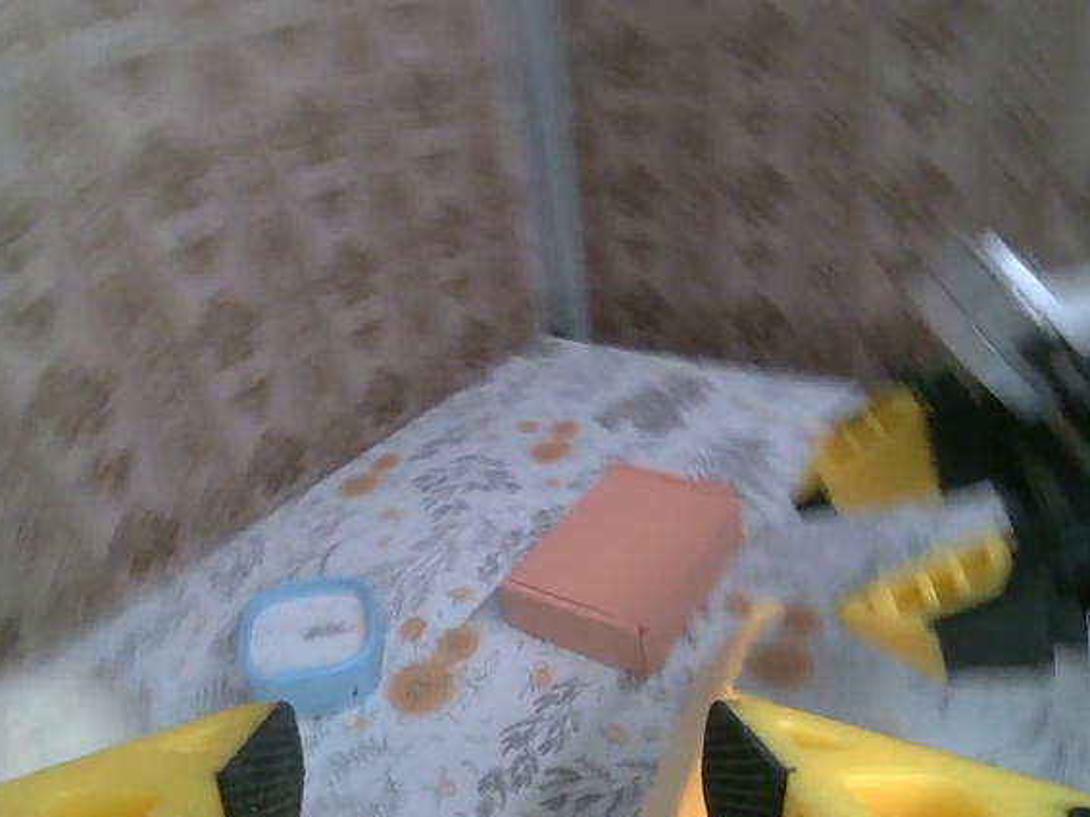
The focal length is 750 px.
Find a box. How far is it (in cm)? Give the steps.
Position in the image: (619, 577)
Edge pixels: (563, 519), (698, 608)
Size in the image = √((698 - 563)² + (608 - 519)²) = 162 px
Physical size ≈ 10.8 cm
Distance = focal length × physical size / size in the image = 750 × 10.8 / 162 = 50.0 cm
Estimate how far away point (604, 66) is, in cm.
76.6
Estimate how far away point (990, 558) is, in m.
0.24
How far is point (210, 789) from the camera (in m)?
0.07
